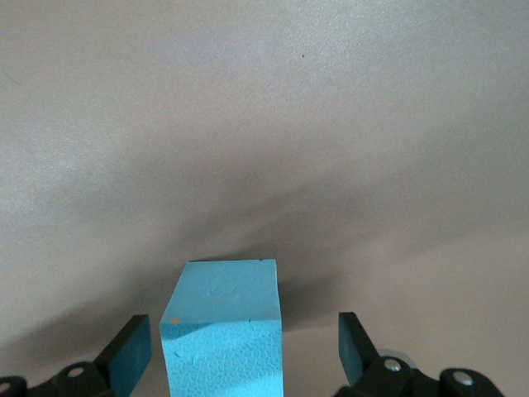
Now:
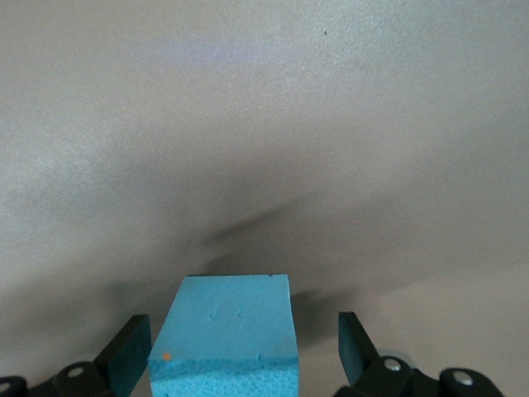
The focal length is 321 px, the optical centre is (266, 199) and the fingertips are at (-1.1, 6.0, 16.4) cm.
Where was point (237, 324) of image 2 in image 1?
[232, 297]
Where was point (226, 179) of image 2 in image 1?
[221, 178]
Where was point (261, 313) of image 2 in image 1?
[252, 289]
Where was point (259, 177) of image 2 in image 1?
[251, 175]
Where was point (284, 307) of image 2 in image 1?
[272, 284]
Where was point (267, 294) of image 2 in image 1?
[257, 274]
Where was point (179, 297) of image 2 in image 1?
[183, 277]
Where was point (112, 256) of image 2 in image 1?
[125, 245]
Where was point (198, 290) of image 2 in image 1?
[199, 272]
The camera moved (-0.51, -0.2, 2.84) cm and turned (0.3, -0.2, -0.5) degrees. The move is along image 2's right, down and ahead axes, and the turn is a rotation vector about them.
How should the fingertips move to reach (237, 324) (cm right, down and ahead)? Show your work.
Match in image 1: (232, 297)
Lens distortion: small
Corrected for the turn = (232, 297) rotated by (-0.3, 0.2, 0.5) degrees = (232, 299)
Parallax in y = 299 − 324 = -25 px
Pixels from centre = 299 − 199 = 100 px
Depth = (focal length × move down − pixels from centre × move ahead) / parallax = (321 × (-0.2) − 100 × 2.84) / (-25) = (-64.2 − 284) / (-25) = -348.2 / (-25) = 13.9 cm
Right of the camera = (x − centre x) × depth / focal length = (237 − 266) × 13.9 / 321 = -1.3 cm
Down from the camera = (y − centre y) × depth / focal length = (324 − 199) × 13.9 / 321 = 5.4 cm
Offset = (right, down, depth) − fingertips = (-1.3, 5.4, 13.9) − (-1.1, 6.0, 16.4) = (-0.2, -0.6, -2.5) cm
Would closing now pinch that exact spot? yes
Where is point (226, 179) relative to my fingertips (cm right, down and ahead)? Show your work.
Match in image 1: (221, 178)
Lens distortion: small
Corrected for the turn = (221, 178) rotated by (-0.3, 0.2, 0.5) degrees = (222, 179)
Parallax in x = 222 − 226 = -4 px, too small to triangulate
Estimated depth ≈ 16.2 cm
Right of the camera = (x − centre x) × depth / focal length = (226 − 266) × 16.2 / 321 = -2.0 cm
Down from the camera = (y − centre y) × depth / focal length = (179 − 199) × 16.2 / 321 = -1.0 cm
Offset = (right, down, depth) − fingertips = (-2.0, -1.0, 16.2) − (-1.1, 6.0, 16.4) = (-0.9, -7.0, -0.2) cm
Would closing now pinch that exact spot? no
